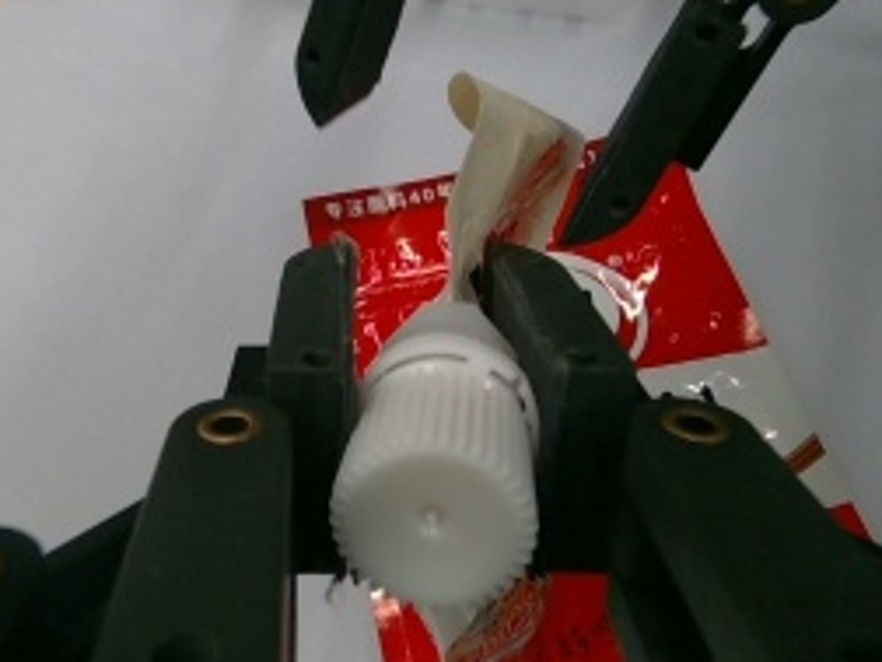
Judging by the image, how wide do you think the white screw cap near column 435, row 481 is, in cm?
Maybe 1.8cm.
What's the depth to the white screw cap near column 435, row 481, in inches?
About 2.9in from the camera.
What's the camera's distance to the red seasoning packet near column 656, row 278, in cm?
Approximately 29.0cm.
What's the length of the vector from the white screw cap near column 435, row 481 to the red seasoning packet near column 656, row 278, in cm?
It comes to 24.5cm.
